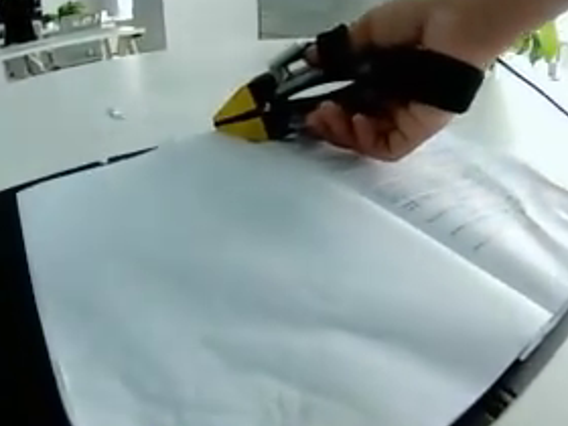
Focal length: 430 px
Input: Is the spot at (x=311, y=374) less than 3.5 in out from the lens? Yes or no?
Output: No
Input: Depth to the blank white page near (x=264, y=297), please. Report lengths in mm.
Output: 178 mm
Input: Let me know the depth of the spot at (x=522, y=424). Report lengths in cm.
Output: 12.5 cm
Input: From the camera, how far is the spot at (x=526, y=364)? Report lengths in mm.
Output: 150 mm
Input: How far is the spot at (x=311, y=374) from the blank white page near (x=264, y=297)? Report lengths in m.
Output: 0.046 m
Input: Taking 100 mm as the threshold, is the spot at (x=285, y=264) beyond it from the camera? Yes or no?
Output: Yes
